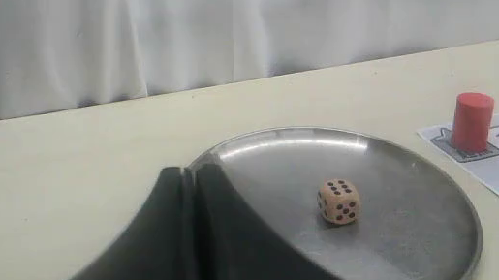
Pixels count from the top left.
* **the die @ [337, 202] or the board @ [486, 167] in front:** The die.
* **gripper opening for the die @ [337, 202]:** 3.2 centimetres.
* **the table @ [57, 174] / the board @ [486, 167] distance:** 44.6 centimetres.
